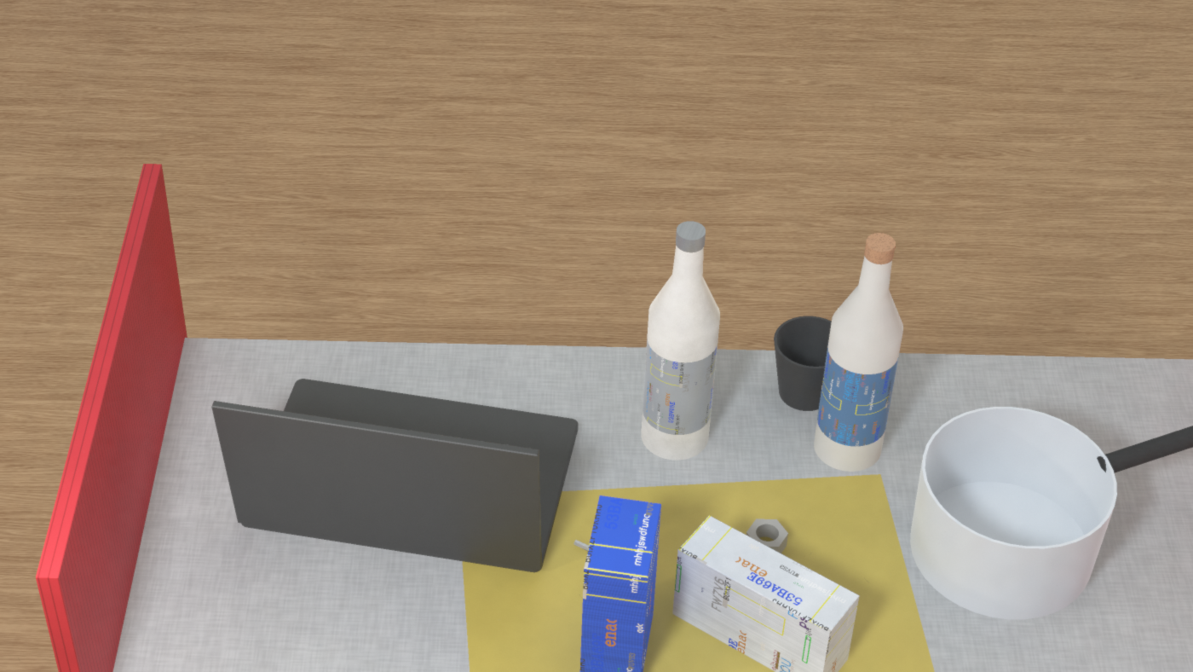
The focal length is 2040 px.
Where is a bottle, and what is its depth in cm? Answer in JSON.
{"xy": [681, 355], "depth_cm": 215.9}
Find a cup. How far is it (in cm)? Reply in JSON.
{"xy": [802, 360], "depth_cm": 235.9}
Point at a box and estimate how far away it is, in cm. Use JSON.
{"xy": [763, 601], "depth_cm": 200.3}
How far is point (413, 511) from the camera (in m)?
2.093
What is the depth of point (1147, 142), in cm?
372.9
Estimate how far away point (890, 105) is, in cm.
379.0
